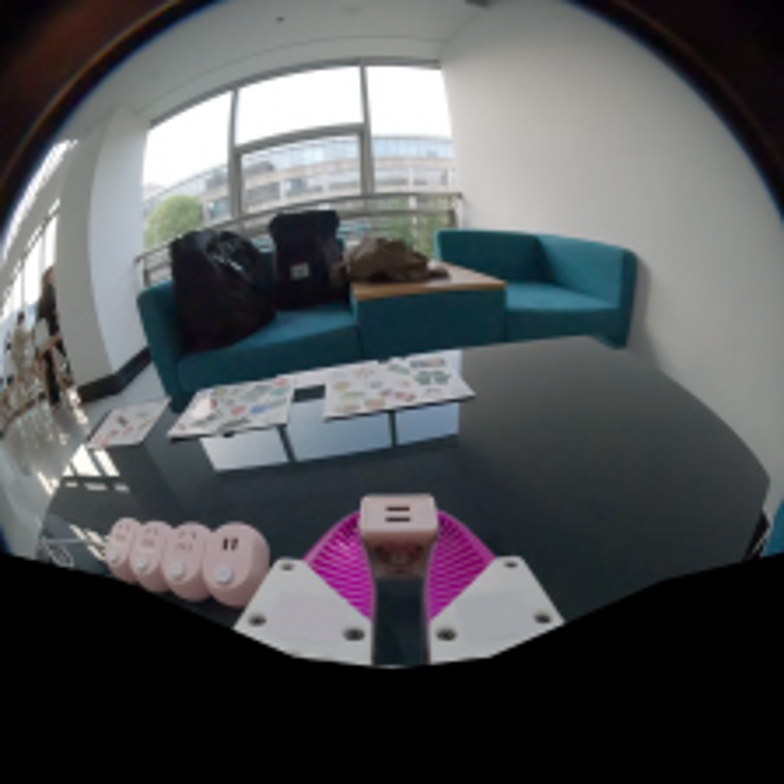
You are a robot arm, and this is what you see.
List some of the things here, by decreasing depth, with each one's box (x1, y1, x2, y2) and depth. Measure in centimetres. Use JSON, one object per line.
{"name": "teal sofa", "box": [136, 231, 637, 410], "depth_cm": 132.0}
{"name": "black backpack", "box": [270, 210, 346, 308], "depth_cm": 110.3}
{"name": "brown bag", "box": [343, 238, 430, 284], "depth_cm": 87.2}
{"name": "black backpack", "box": [168, 231, 276, 354], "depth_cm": 76.4}
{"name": "sticker sheet", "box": [326, 357, 472, 420], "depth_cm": 46.8}
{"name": "sticker sheet", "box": [168, 374, 298, 438], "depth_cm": 44.5}

